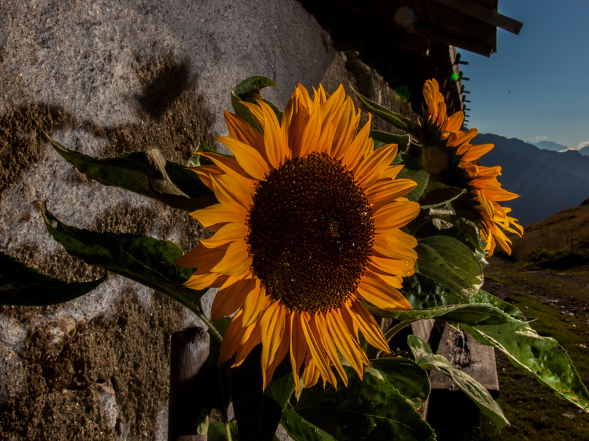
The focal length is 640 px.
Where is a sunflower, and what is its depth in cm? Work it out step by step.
Location: (303, 237)
Opposite edges: (301, 385), (305, 90)
Apparent span = √((305 − 301)² + (385 − 90)²) = 295 px
Real span ≈ 23.2 cm
Depth = focal length × real span ÷ apparent span = 640 × 23.2 ÷ 295 = 50.3 cm
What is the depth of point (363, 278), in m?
0.53
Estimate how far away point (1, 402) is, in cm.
50.4
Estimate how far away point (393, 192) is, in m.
0.54
